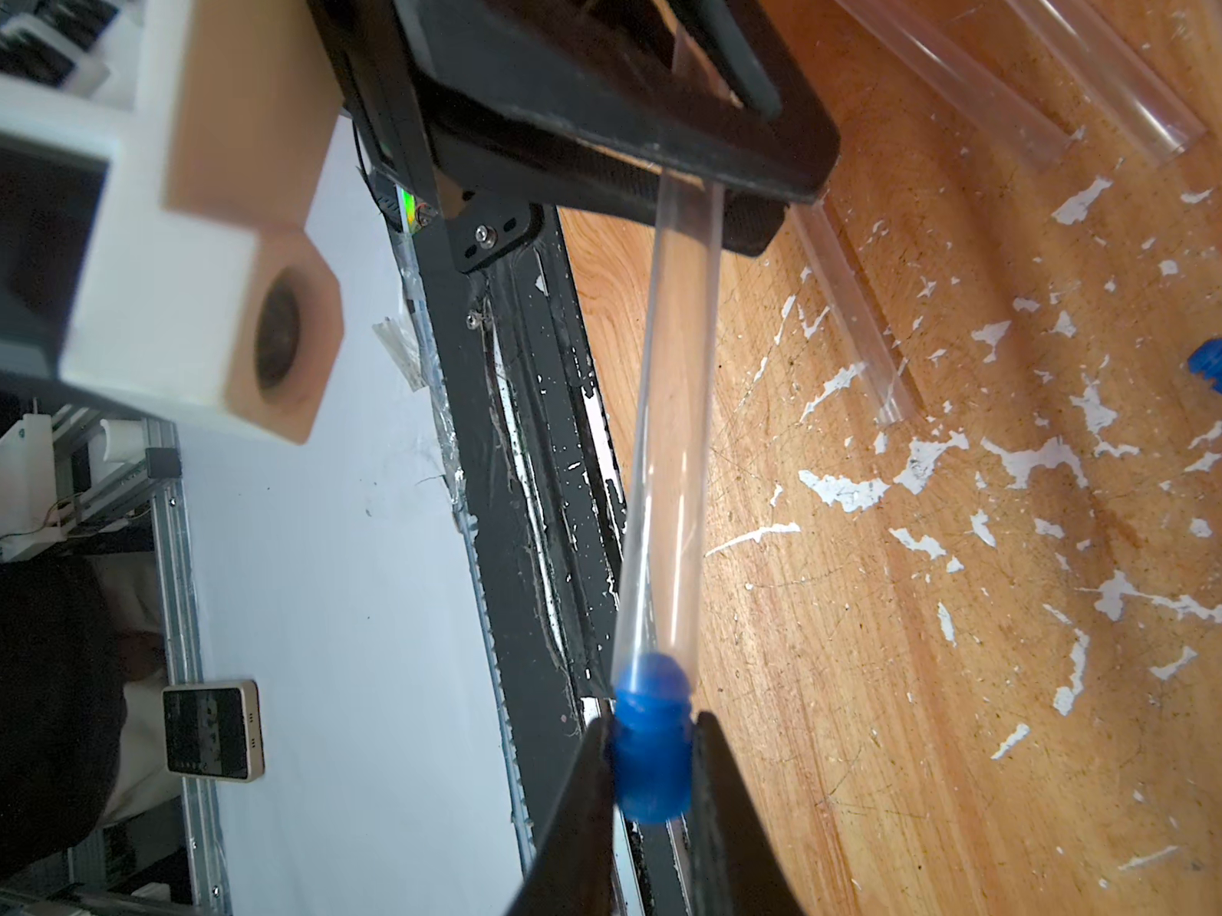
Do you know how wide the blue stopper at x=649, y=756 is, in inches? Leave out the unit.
0.5
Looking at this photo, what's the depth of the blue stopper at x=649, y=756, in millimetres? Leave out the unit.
84
